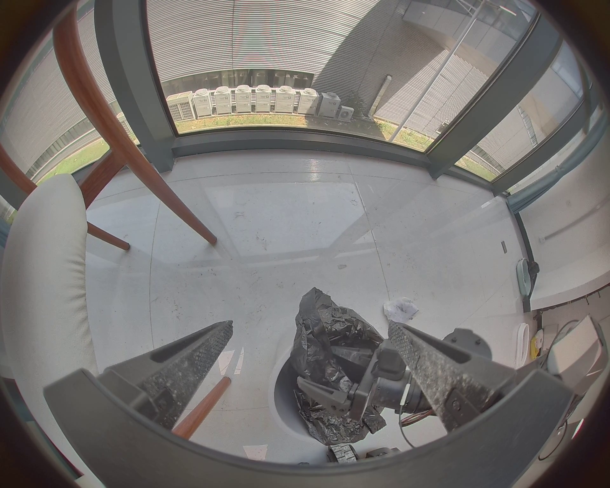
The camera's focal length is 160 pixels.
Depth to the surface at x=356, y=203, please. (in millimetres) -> approx. 632 mm
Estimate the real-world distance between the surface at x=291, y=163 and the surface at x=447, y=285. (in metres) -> approx. 0.903 m
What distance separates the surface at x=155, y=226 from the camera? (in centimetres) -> approx. 44.7 cm
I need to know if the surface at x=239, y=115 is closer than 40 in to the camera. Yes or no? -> yes
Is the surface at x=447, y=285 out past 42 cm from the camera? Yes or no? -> yes
